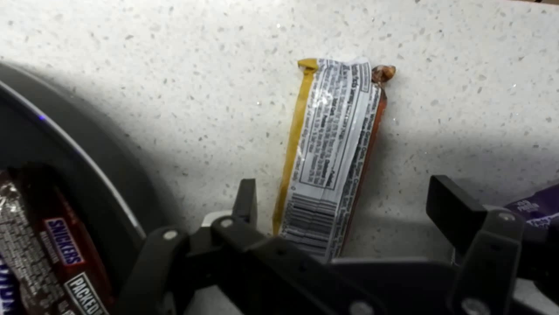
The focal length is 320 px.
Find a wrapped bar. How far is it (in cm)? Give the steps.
Position in the image: (329, 148)
Edge pixels: (286, 150), (366, 166)
Span in pixels = √((366 − 286)² + (166 − 150)²) = 82 px
Real span ≈ 4.1 cm
Distance = focal length × real span ÷ span in pixels = 320 × 4.1 ÷ 82 = 16.0 cm
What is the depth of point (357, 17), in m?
0.165
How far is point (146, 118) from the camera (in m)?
0.181
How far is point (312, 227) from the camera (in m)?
0.164
